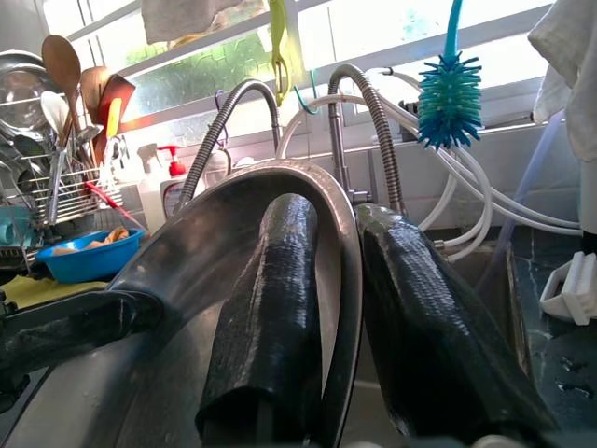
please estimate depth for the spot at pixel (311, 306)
approx. 6.3 cm
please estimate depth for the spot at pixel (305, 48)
approx. 55.1 cm
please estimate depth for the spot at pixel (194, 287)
approx. 21.6 cm
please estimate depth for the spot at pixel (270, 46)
approx. 58.6 cm
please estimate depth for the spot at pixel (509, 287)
approx. 33.2 cm
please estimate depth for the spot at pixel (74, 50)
approx. 62.7 cm
